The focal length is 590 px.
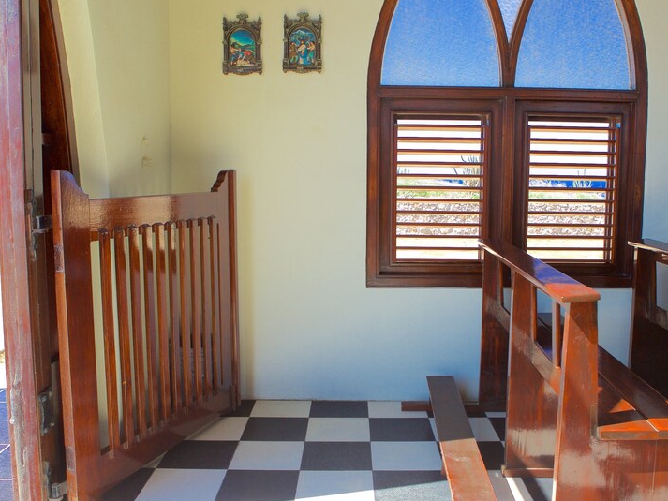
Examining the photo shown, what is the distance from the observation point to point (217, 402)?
3.24 m

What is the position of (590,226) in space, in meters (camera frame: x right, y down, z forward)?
(1.56, -0.15, 3.54)

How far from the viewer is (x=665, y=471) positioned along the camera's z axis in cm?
191

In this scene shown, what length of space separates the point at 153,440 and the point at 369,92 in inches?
85.9

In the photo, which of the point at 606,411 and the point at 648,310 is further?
the point at 648,310

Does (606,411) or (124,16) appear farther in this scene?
(124,16)

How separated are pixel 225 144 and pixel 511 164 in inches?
66.2

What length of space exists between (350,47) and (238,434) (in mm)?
2241

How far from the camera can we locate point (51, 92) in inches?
95.9

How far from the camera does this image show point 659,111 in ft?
11.3

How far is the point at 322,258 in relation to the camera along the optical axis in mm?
3550

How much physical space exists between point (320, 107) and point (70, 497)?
2.32 metres

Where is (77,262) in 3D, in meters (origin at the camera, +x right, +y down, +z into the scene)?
(-0.97, 0.05, 2.28)

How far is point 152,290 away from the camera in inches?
107

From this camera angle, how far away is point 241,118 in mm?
3480

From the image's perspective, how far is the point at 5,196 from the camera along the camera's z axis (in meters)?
2.18

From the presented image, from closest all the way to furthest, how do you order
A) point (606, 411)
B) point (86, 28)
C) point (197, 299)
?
point (606, 411) → point (86, 28) → point (197, 299)

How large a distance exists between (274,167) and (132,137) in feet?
2.74

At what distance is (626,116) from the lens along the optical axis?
3.48m

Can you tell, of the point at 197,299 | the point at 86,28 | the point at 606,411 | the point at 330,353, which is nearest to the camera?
the point at 606,411

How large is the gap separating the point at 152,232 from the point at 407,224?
4.97 feet

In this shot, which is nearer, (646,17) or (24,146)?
(24,146)

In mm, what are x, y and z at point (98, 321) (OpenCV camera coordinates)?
(-1101, 334, 2828)
